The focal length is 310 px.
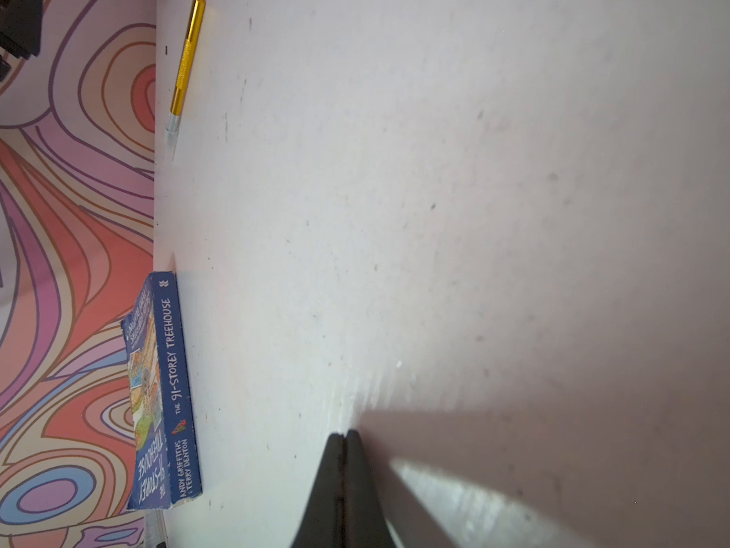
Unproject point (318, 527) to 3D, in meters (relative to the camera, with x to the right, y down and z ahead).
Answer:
(-0.009, 0.047, 0.060)

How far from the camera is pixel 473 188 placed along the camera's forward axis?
65 mm

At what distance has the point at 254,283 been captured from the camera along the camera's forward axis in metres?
0.154

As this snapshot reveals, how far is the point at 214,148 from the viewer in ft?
0.666

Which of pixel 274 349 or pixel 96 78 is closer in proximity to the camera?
pixel 274 349

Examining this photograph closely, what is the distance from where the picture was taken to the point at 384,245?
83 mm

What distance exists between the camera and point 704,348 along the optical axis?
0.147 ft

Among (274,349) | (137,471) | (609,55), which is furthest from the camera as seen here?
(137,471)

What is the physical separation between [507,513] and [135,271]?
1.938 feet

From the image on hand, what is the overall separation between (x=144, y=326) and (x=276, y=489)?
0.260 metres

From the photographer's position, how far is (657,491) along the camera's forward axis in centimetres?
4.9

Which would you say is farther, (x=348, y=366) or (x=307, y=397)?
(x=307, y=397)

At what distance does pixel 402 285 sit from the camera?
8.0 cm

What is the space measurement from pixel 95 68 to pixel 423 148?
0.546m

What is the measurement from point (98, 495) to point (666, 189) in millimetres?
834

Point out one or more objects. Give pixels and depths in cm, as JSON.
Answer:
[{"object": "translucent cap", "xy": [171, 134], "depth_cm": 31.3}]

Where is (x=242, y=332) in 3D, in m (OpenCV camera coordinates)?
(-0.069, 0.031, 0.169)

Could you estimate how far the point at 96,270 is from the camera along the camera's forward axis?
1.486 ft
